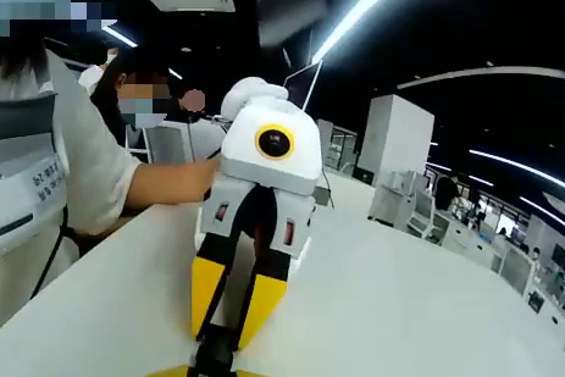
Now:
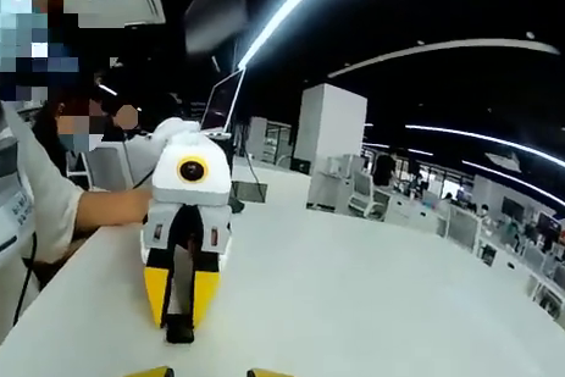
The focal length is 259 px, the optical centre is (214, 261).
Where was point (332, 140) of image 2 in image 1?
[397, 154]
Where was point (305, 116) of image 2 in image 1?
[372, 126]
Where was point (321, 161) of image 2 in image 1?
[385, 174]
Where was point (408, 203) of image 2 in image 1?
[466, 232]
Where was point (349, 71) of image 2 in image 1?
[419, 84]
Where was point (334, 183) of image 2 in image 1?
[396, 199]
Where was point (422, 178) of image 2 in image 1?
[480, 209]
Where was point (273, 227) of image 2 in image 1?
[340, 235]
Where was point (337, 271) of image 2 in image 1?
[405, 298]
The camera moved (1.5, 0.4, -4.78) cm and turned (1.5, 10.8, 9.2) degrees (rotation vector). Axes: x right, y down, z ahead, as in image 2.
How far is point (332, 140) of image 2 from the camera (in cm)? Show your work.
In image 1: (397, 154)
Lens distortion: too large to triangulate
Estimated depth ≈ 434.0 cm
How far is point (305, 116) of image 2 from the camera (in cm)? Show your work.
In image 1: (372, 126)
Lens distortion: too large to triangulate
Estimated depth ≈ 475.2 cm
